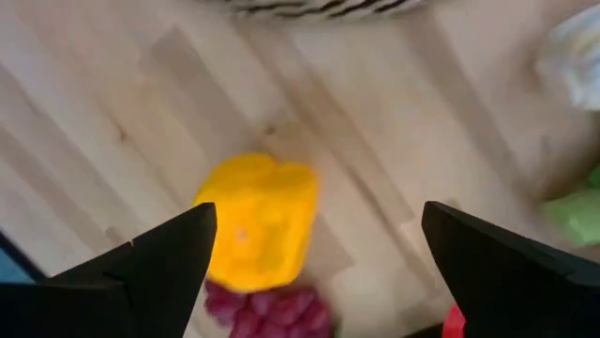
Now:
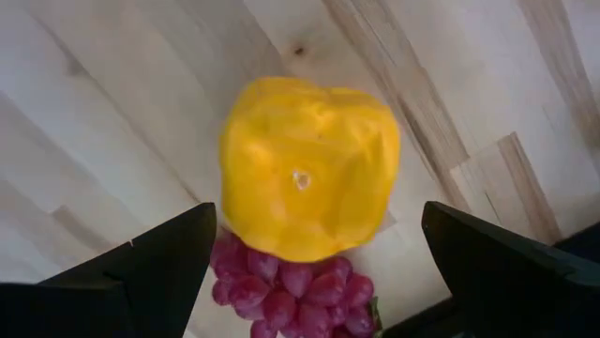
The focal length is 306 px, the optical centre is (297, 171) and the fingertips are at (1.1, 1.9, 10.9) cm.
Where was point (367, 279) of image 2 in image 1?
[327, 307]
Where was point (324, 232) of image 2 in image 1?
[256, 271]
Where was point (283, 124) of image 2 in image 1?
[234, 196]
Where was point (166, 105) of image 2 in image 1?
[179, 162]
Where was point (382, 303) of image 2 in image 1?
[346, 330]
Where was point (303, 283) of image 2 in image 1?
[266, 305]
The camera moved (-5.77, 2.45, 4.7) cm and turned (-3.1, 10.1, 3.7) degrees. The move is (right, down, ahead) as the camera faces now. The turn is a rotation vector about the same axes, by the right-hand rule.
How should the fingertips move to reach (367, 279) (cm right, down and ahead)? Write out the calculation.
In image 1: (327, 307)
Lens distortion: small
Without the rotation = (327, 307) rotated by (3.1, -10.1, -3.7) degrees = (281, 287)
Parallax in x = 281 - 367 = -86 px
Pixels from centre = 281 - 297 = -16 px
Depth = (focal length · move right - pixels from centre · move ahead) / parallax = (306 · (-5.77) - (-16) · 4.7) / (-86) = (-1765.62 - (-75.2)) / (-86) = -1690.42 / (-86) = 19.7 cm
Right of the camera = (x - centre x) · depth / focal length = (367 - 297) · 19.7 / 306 = 4.5 cm
Down from the camera = (y - centre y) · depth / focal length = (279 - 171) · 19.7 / 306 = 7.0 cm
From the fingertips = (right, down, depth) - fingertips = (4.5, 7.0, 19.7) - (1.1, 1.9, 10.9) = (3.4, 5.1, 8.8) cm
Between the fingers? no
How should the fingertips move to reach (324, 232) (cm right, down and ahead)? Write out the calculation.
In image 1: (256, 271)
Lens distortion: small
Without the rotation = (256, 271) rotated by (3.1, -10.1, -3.7) degrees = (207, 261)
Parallax in x = 207 - 324 = -117 px
Pixels from centre = 207 - 297 = -90 px
Depth = (focal length · move right - pixels from centre · move ahead) / parallax = (306 · (-5.77) - (-90) · 4.7) / (-117) = (-1765.62 - (-423)) / (-117) = -1342.62 / (-117) = 11.5 cm
Right of the camera = (x - centre x) · depth / focal length = (324 - 297) · 11.5 / 306 = 1.0 cm
Down from the camera = (y - centre y) · depth / focal length = (232 - 171) · 11.5 / 306 = 2.3 cm
From the fingertips = (right, down, depth) - fingertips = (1.0, 2.3, 11.5) - (1.1, 1.9, 10.9) = (-0.1, 0.4, 0.6) cm
Between the fingers? yes
